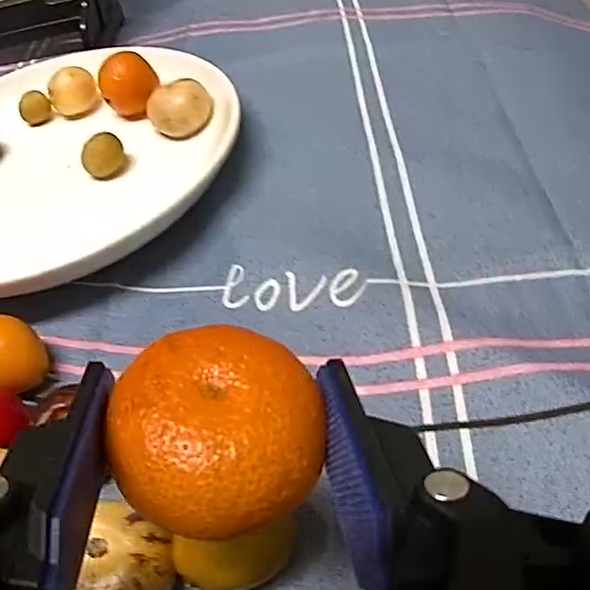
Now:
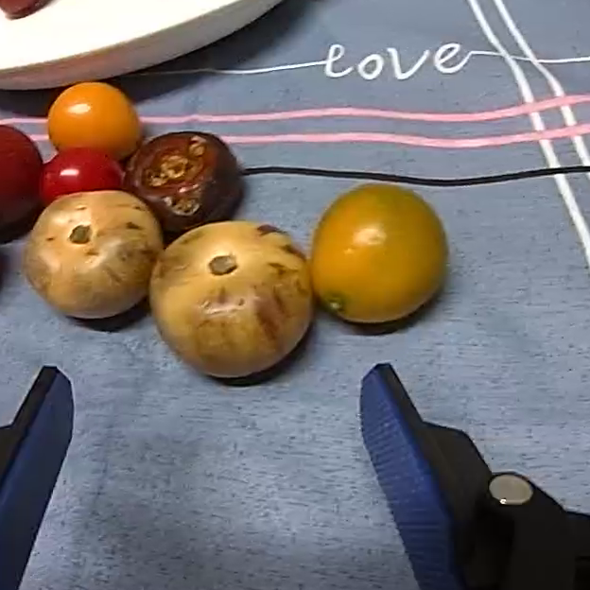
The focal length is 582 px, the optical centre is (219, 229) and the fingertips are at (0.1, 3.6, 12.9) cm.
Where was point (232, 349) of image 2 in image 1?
out of view
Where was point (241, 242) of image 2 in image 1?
[113, 528]
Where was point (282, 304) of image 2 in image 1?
[140, 588]
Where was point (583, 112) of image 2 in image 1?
[469, 360]
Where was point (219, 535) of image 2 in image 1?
out of view
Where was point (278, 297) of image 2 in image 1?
[137, 583]
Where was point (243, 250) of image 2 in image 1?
[113, 536]
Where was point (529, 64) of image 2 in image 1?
[426, 294]
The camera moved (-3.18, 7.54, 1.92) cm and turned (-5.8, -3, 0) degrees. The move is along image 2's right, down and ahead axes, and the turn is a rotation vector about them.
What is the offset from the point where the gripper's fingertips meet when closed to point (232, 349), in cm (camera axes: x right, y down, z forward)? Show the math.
Match in image 1: out of view, so can't triangulate
Estimated depth ≈ 14.5 cm
Right of the camera = (x - centre x) × depth / focal length = (232 - 219) × 14.5 / 582 = 0.3 cm
Down from the camera = (y - centre y) × depth / focal length = (349 - 229) × 14.5 / 582 = 3.0 cm
Offset = (right, down, depth) - fingertips = (0.3, 3.0, 14.5) - (0.1, 3.6, 12.9) = (0.2, -0.6, 1.6) cm
If I closed now, would that point be between the fingertips? no
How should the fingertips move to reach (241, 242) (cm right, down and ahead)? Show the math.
Match in image 1: (113, 528)
Lens distortion: too large to triangulate
Estimated depth ≈ 15.8 cm
Right of the camera = (x - centre x) × depth / focal length = (241 - 219) × 15.8 / 582 = 0.6 cm
Down from the camera = (y - centre y) × depth / focal length = (242 - 229) × 15.8 / 582 = 0.4 cm
Offset = (right, down, depth) - fingertips = (0.6, 0.4, 15.8) - (0.1, 3.6, 12.9) = (0.5, -3.2, 2.9) cm
If I closed now, would that point be between the fingertips? no
